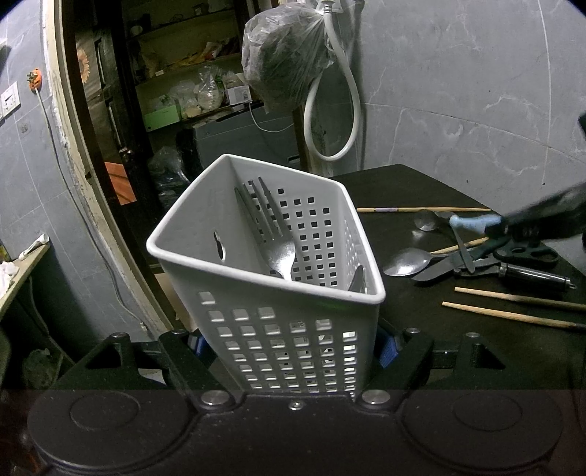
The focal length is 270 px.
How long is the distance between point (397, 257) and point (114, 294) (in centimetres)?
93.4

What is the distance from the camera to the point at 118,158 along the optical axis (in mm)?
1247

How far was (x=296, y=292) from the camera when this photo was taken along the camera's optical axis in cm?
9.1

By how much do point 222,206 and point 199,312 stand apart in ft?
0.27

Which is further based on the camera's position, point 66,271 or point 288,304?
point 66,271

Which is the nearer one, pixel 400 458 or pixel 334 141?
pixel 400 458

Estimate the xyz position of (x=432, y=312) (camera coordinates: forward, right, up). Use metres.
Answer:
(0.253, 0.135, -0.059)

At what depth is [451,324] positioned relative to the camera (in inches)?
9.25

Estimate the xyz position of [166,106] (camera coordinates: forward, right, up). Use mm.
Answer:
(1575, -945, 1049)

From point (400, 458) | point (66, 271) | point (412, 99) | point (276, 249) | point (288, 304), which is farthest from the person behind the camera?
point (66, 271)

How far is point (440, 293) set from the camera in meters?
0.27

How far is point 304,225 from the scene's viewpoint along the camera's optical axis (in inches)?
7.69

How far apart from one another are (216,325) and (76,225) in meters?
0.88

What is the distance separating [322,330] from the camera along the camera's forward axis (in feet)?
0.33

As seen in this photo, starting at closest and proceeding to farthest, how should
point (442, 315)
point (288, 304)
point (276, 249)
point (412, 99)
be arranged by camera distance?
point (288, 304)
point (276, 249)
point (442, 315)
point (412, 99)

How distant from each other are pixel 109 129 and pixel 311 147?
126.1 cm

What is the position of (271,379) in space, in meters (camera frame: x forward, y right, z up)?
(0.125, -0.014, -0.062)

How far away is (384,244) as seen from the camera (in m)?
0.36

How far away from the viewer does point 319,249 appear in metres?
0.20

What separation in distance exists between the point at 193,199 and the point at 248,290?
2.31 inches

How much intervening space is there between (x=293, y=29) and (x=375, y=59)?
222 millimetres

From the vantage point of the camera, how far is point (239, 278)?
0.09 meters

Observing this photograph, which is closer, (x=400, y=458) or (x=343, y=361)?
(x=400, y=458)
